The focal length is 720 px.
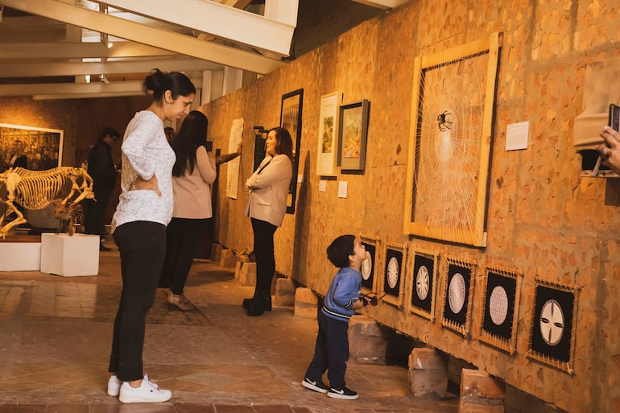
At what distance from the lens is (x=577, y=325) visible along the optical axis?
10.9 feet

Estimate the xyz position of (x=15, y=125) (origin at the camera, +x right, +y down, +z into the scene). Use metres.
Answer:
(-7.29, -2.01, 17.92)

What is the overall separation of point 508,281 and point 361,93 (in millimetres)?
2734

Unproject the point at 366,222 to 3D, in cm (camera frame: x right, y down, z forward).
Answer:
(45, 13, 577)

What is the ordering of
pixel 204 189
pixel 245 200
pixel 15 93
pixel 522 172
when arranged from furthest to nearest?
1. pixel 15 93
2. pixel 245 200
3. pixel 204 189
4. pixel 522 172

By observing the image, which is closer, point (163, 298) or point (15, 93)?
point (163, 298)

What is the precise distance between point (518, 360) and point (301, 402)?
120 cm

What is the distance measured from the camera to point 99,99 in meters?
20.3

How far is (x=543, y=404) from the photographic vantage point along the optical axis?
4.16m

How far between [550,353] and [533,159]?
0.98 meters

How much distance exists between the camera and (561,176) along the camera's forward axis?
3.50 m

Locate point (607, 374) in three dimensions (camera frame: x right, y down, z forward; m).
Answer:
(1.29, 0.73, 3.15)

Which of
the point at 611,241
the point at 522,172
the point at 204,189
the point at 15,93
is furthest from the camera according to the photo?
the point at 15,93

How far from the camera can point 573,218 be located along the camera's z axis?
340 cm

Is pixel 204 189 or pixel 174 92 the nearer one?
pixel 174 92

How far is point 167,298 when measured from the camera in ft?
23.1

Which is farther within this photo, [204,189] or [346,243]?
[204,189]

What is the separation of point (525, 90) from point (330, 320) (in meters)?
1.70

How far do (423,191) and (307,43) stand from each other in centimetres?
683

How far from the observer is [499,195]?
13.1 feet

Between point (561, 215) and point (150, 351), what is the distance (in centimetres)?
290

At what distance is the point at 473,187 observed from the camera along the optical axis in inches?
165

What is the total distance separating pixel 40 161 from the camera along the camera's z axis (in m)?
17.9
